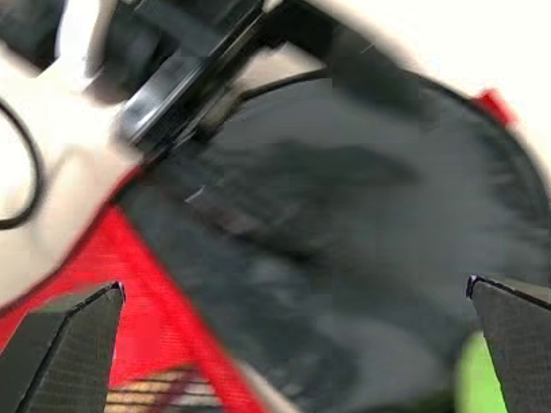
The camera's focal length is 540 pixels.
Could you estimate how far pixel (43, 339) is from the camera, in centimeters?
7.0 centimeters

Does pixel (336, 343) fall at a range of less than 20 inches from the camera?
yes

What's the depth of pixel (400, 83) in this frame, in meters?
0.218 meters

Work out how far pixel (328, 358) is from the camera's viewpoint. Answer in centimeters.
21.9 centimeters

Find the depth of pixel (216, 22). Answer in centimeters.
19.5 centimeters

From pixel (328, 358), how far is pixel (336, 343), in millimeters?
7 millimeters

